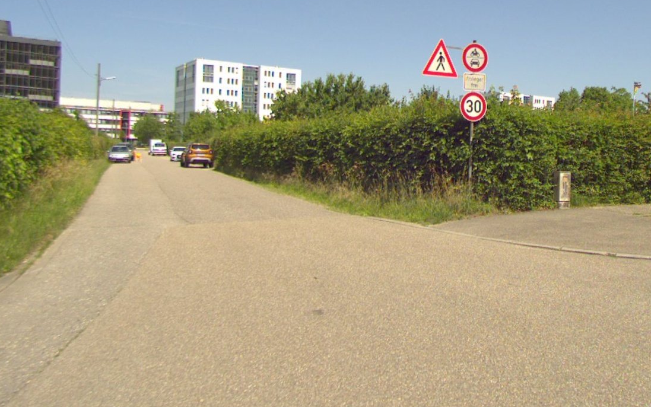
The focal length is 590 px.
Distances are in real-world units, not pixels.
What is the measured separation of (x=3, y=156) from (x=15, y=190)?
847 millimetres

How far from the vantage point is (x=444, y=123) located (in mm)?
12364

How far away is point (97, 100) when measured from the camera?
52.8m

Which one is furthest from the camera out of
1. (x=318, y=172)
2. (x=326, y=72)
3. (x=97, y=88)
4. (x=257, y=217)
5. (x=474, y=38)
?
(x=97, y=88)

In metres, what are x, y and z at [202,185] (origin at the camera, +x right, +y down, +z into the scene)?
(-4.31, -0.63, 21.54)

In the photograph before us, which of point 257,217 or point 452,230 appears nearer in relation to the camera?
point 452,230

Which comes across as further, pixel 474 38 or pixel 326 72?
pixel 326 72

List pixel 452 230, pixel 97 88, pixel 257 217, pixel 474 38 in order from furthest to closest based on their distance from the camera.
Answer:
pixel 97 88
pixel 257 217
pixel 474 38
pixel 452 230

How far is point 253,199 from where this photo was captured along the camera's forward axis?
1672cm

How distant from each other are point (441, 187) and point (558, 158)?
116 inches

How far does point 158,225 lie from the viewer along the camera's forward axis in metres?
11.1

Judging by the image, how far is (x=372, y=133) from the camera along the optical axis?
48.0 feet

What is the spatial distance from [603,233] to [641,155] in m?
6.95

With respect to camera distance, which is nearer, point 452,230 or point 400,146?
point 452,230

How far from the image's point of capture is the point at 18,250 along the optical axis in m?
7.79

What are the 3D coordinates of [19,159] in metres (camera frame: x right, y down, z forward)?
(-5.14, -0.75, 10.67)

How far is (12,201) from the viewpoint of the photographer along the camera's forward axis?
1025 cm

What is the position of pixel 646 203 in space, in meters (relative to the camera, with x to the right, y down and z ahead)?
(7.98, 0.04, 13.92)

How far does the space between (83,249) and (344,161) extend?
9013 millimetres

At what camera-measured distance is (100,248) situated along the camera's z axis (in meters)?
8.48

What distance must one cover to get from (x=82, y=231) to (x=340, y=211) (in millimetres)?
5473

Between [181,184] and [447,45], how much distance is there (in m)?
13.2

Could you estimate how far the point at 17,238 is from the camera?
8244mm
